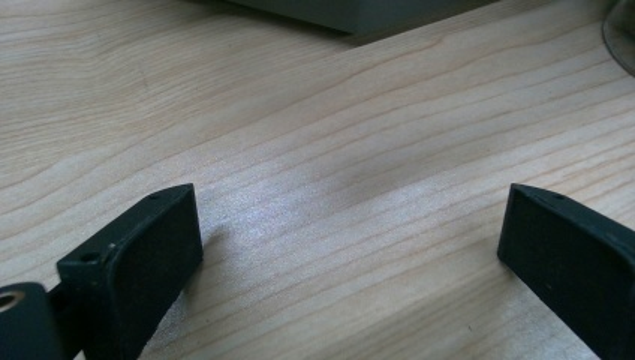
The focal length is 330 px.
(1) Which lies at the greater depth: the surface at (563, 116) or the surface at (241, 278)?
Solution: the surface at (563, 116)
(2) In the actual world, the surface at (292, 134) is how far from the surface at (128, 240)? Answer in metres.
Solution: 0.091 metres
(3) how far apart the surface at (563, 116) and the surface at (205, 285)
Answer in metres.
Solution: 0.171 metres
